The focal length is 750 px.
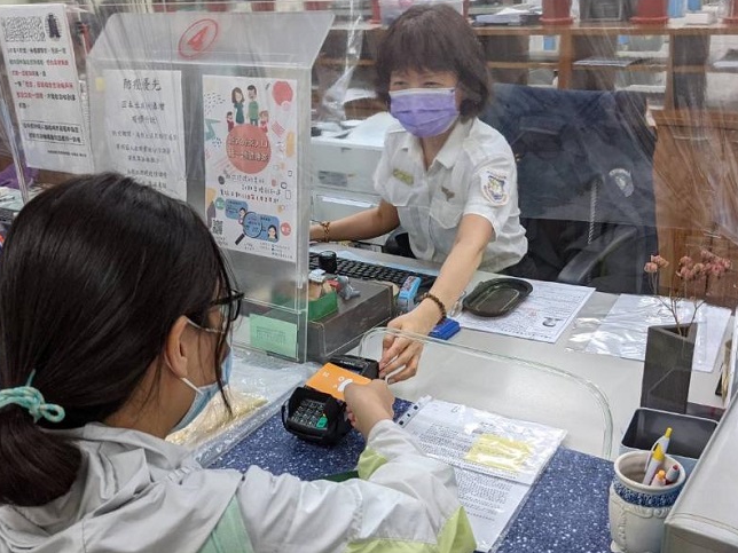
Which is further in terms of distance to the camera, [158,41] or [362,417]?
[158,41]

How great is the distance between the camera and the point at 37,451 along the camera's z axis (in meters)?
0.66

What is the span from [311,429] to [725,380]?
22.4 inches

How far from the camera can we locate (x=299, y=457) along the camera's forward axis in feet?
3.50

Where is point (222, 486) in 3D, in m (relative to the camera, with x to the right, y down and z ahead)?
(-0.14, 0.20, 0.70)

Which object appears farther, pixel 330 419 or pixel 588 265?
pixel 588 265

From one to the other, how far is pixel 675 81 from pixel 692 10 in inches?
7.0

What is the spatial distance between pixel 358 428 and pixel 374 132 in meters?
1.39

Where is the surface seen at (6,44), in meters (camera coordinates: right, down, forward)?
(-0.80, -0.51, 1.67)

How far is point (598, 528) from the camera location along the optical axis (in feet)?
2.92

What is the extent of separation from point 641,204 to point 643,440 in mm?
1374

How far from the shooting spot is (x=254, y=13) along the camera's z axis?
4.24ft

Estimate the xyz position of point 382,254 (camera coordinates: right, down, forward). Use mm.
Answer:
(36, -59, 2037)

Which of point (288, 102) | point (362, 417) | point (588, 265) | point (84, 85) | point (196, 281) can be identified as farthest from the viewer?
point (588, 265)

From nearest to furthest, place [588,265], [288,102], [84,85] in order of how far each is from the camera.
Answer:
[288,102] < [84,85] < [588,265]

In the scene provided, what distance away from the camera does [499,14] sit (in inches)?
81.9

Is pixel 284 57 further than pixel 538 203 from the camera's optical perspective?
No

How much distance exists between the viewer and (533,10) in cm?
205

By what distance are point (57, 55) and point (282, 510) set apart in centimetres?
125

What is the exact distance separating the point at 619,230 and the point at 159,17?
56.3 inches

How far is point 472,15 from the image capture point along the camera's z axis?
203 cm

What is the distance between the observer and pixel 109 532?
0.64 m

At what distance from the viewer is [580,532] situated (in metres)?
0.88
